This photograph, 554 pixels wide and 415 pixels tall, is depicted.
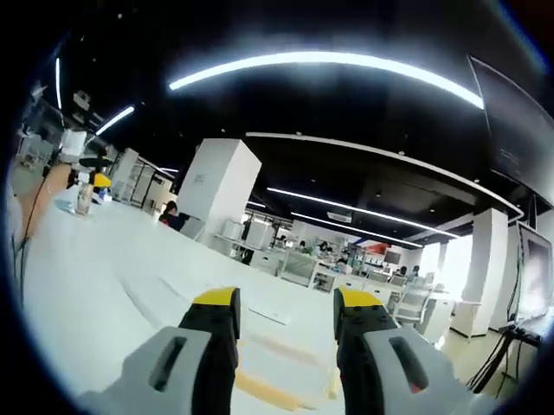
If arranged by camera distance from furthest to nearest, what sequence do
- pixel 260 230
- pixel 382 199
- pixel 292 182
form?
1. pixel 292 182
2. pixel 382 199
3. pixel 260 230

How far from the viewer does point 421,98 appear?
4.759 feet

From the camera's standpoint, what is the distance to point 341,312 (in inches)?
3.12

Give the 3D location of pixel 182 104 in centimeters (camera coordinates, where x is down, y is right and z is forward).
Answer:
(-213.2, -207.1, 275.9)

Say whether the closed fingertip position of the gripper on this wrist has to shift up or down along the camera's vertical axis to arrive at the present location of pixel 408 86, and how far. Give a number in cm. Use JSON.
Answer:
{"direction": "up", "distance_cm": 153.5}

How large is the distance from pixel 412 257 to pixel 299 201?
3.869 metres

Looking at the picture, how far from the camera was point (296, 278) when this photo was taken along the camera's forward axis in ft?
7.261

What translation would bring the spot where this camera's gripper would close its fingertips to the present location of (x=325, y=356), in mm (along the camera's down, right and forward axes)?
(257, 72, 164)

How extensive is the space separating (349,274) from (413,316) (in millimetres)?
1377

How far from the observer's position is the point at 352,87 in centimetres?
181.7

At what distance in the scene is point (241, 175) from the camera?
3596mm

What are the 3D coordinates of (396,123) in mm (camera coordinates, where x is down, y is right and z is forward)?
(-1249, 1569, 2042)

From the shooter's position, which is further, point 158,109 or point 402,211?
point 402,211

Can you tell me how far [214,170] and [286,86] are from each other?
2.006m

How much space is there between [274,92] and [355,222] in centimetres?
390.5

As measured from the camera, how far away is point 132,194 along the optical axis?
4846 mm

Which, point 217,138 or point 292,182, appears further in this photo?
point 292,182

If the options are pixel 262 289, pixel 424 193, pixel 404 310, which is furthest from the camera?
pixel 424 193

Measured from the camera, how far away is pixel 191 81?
1.844m

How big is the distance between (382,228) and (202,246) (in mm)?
5055

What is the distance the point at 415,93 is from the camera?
4.772ft

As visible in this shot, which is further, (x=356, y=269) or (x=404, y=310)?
(x=356, y=269)

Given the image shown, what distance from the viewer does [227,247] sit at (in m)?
3.487

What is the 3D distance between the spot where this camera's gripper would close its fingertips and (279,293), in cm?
66.3

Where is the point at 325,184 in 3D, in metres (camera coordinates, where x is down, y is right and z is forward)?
(-0.623, 0.955, 4.268)

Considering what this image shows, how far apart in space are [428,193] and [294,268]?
3.221 m

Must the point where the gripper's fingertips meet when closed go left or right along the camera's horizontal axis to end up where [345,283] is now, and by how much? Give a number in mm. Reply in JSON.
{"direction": "right", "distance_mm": 754}
